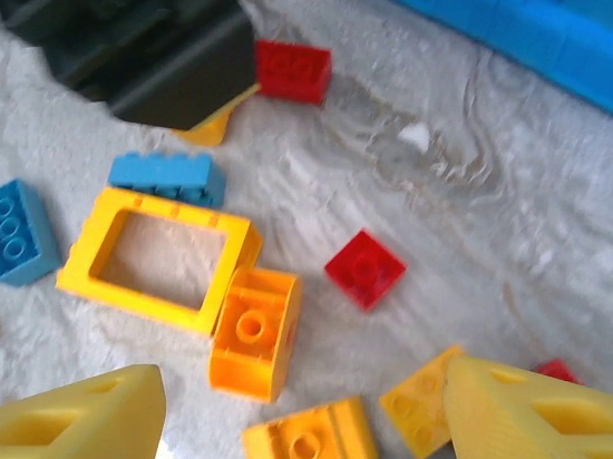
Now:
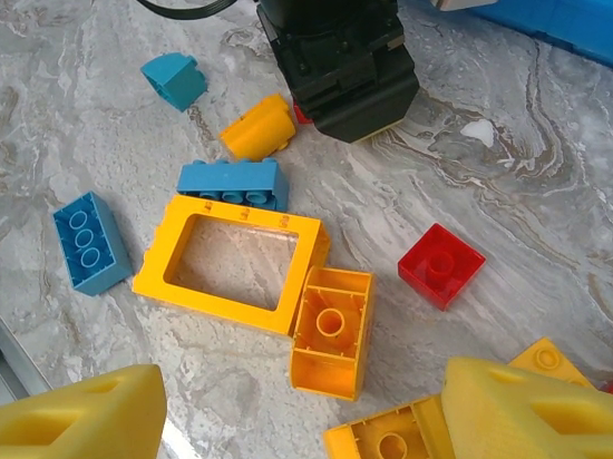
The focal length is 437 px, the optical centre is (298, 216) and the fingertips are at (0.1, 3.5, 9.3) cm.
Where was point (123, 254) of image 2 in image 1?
[51, 245]
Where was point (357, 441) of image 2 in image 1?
[273, 440]
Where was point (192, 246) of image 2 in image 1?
[124, 239]
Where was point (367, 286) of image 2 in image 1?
[288, 291]
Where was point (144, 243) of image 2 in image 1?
[74, 234]
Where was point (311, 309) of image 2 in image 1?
[232, 312]
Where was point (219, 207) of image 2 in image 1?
[149, 203]
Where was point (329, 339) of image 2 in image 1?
[249, 341]
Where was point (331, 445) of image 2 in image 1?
[249, 442]
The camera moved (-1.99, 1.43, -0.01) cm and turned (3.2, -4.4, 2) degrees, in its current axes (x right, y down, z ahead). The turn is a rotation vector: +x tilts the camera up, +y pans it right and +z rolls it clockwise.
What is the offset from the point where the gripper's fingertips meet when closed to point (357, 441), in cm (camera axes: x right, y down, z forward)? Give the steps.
Same point in image 1: (273, 440)
Lens distortion: small
With the camera's turn undone = (273, 440) rotated by (-3.2, 4.4, -2) degrees = (315, 472)
Disparity in x = 315 - 357 = -42 px
Pixels from centre = 315 - 298 = 17 px
Depth = (focal length · move right - pixels from centre · move ahead) / disparity = (437 · (-1.99) - 17 · (-0.01)) / (-42) = (-869.63 - (-0.17)) / (-42) = -869.46 / (-42) = 20.7 cm
Right of the camera = (x - centre x) · depth / focal length = (357 - 298) · 20.7 / 437 = 2.8 cm
Down from the camera = (y - centre y) · depth / focal length = (441 - 216) · 20.7 / 437 = 10.7 cm
Offset = (right, down, depth) - fingertips = (2.8, 10.7, 20.7) - (0.1, 3.5, 9.3) = (2.7, 7.2, 11.4) cm
Is that point where the fingertips would close? no
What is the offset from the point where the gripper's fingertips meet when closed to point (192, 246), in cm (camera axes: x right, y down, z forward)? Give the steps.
Same point in image 1: (124, 239)
Lens distortion: small
With the camera's turn undone = (124, 239) rotated by (-3.2, 4.4, -2) degrees = (162, 268)
Disparity in x = 162 - 192 = -30 px
Pixels from centre = 162 - 298 = -136 px
Depth = (focal length · move right - pixels from centre · move ahead) / disparity = (437 · (-1.99) - (-136) · (-0.01)) / (-30) = (-869.63 - 1.36) / (-30) = -870.99 / (-30) = 29.0 cm
Right of the camera = (x - centre x) · depth / focal length = (192 - 298) · 29.0 / 437 = -7.0 cm
Down from the camera = (y - centre y) · depth / focal length = (246 - 216) · 29.0 / 437 = 2.0 cm
Offset = (right, down, depth) - fingertips = (-7.0, 2.0, 29.0) - (0.1, 3.5, 9.3) = (-7.1, -1.5, 19.7) cm
Is that point where the fingertips would close? no
